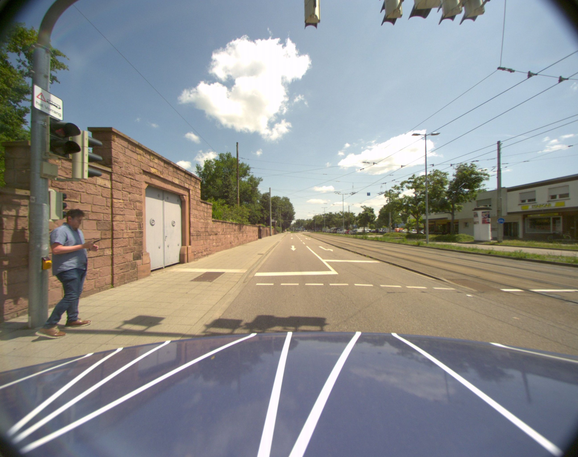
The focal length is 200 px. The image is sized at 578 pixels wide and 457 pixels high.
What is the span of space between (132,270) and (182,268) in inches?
102

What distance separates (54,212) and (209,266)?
5630 mm

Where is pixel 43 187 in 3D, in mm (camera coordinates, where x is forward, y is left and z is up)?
(3063, 3721, 644)

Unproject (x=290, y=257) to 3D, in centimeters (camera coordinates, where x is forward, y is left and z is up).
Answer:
(1210, -2, -159)

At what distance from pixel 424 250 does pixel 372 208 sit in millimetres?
49526

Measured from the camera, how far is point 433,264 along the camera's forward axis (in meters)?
9.77

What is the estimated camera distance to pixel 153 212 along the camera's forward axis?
274 inches

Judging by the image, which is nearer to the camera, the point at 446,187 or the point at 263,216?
the point at 446,187

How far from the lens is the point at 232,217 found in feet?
60.4

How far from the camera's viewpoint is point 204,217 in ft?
33.7

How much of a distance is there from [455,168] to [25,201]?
3685cm

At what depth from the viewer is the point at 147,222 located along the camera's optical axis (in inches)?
263

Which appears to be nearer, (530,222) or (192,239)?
(192,239)

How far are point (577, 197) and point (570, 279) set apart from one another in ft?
79.4

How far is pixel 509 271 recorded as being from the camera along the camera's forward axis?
8076 millimetres

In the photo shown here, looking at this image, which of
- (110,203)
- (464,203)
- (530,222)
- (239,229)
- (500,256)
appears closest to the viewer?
(110,203)

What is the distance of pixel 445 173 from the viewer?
28.4m

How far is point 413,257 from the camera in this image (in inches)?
481

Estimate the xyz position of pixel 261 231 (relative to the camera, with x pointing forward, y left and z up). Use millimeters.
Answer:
(32044, 4546, -54)

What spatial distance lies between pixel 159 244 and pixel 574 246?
96.3 ft

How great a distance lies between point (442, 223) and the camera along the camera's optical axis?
41667 millimetres

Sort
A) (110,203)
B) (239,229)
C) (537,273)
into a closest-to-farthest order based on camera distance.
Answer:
(110,203)
(537,273)
(239,229)

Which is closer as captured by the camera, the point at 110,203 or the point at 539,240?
the point at 110,203
